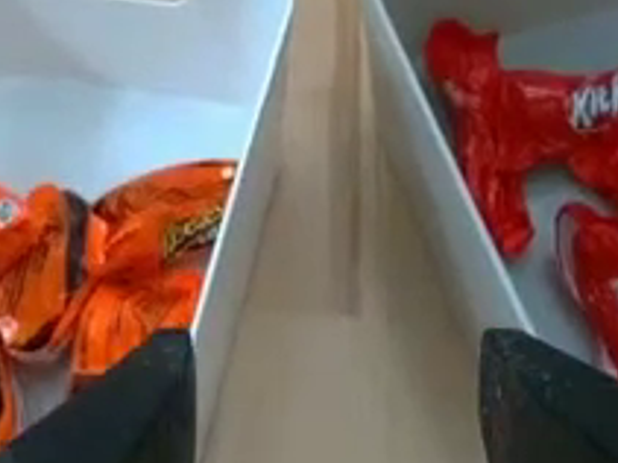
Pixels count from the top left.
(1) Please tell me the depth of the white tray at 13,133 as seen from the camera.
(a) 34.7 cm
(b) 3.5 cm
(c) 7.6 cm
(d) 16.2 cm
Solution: a
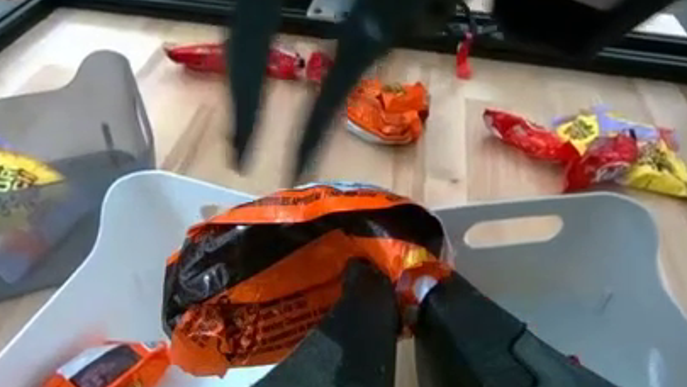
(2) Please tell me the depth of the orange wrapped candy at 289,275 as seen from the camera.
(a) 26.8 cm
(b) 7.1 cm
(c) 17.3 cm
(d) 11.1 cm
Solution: d
